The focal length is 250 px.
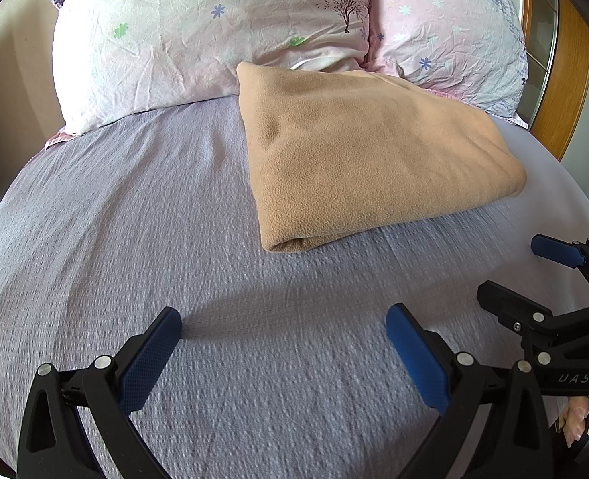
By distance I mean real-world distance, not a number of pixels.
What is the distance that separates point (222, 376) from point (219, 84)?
13.31 inches

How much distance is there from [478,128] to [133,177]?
1.000ft

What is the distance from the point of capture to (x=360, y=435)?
82 mm

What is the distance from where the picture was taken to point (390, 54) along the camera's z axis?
315 millimetres

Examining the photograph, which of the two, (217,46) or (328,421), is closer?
(328,421)

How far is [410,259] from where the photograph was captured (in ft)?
0.47

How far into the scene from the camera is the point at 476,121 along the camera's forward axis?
0.15 m

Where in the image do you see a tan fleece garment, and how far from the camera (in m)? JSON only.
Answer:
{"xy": [370, 153], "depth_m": 0.138}

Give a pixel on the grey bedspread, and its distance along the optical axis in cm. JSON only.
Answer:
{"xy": [164, 217], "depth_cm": 16.0}

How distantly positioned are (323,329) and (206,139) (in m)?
0.21

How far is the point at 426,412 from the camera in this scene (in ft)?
0.28

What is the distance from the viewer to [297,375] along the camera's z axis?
4.01 inches

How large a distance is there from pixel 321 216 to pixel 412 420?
0.372 ft

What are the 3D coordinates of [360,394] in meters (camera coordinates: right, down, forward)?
(0.031, 0.071, 0.095)

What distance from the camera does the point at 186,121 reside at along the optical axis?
259 millimetres

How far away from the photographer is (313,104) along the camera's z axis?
0.534ft

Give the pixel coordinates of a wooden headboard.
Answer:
(574,69)

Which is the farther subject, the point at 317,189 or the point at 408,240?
the point at 408,240

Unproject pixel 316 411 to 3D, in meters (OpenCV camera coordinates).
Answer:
(0.011, 0.077, 0.091)
